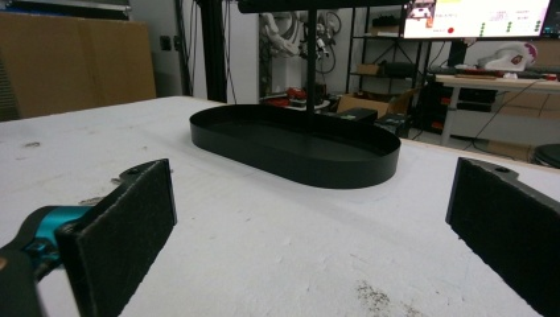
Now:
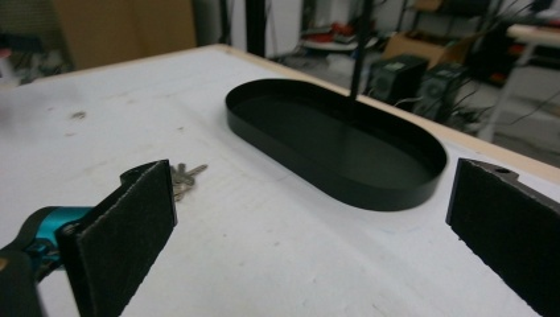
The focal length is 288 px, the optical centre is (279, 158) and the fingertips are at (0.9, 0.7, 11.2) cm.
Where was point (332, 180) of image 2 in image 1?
[298, 165]
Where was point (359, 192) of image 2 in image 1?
[327, 171]
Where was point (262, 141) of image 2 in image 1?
[228, 147]
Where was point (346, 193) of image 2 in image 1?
[314, 175]
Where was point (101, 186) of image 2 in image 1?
[55, 194]
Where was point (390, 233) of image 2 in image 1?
[359, 203]
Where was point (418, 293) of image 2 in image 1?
[393, 241]
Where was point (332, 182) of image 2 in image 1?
[300, 169]
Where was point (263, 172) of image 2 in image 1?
[230, 171]
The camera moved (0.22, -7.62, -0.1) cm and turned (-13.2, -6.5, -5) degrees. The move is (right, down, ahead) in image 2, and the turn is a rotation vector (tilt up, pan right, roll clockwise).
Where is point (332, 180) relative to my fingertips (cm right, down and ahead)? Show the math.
In image 1: (298, 165)
Lens distortion: small
Corrected for the turn = (298, 165) rotated by (13.2, 6.5, 5) degrees = (334, 101)
Shift in y = 101 - 180 = -79 px
Pixels from centre = 101 - 158 = -57 px
Depth = (focal length × move down - pixels from centre × move ahead) / shift = (288 × (-7.62) - (-57) × (-0.1)) / (-79) = (-2194.56 - 5.7) / (-79) = -2200.26 / (-79) = 27.9 cm
Right of the camera = (x - centre x) × depth / focal length = (332 - 279) × 27.9 / 288 = 5.1 cm
Down from the camera = (y - centre y) × depth / focal length = (180 - 158) × 27.9 / 288 = 2.1 cm
From the fingertips = (right, down, depth) - fingertips = (5.1, 2.1, 27.9) - (0.9, 0.7, 11.2) = (4.2, 1.4, 16.7) cm
If I closed now, would that point be between the fingertips? no
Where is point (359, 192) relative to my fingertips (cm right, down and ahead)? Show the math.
In image 1: (327, 171)
Lens distortion: small
Corrected for the turn = (327, 171) rotated by (13.2, 6.5, 5) degrees = (364, 109)
Shift in y = 109 - 192 = -83 px
Pixels from centre = 109 - 158 = -49 px
Depth = (focal length × move down - pixels from centre × move ahead) / shift = (288 × (-7.62) - (-49) × (-0.1)) / (-83) = (-2194.56 - 4.9) / (-83) = -2199.46 / (-83) = 26.5 cm
Right of the camera = (x - centre x) × depth / focal length = (359 - 279) × 26.5 / 288 = 7.4 cm
Down from the camera = (y - centre y) × depth / focal length = (192 - 158) × 26.5 / 288 = 3.1 cm
From the fingertips = (right, down, depth) - fingertips = (7.4, 3.1, 26.5) - (0.9, 0.7, 11.2) = (6.5, 2.4, 15.3) cm
If I closed now, would that point be between the fingertips? no
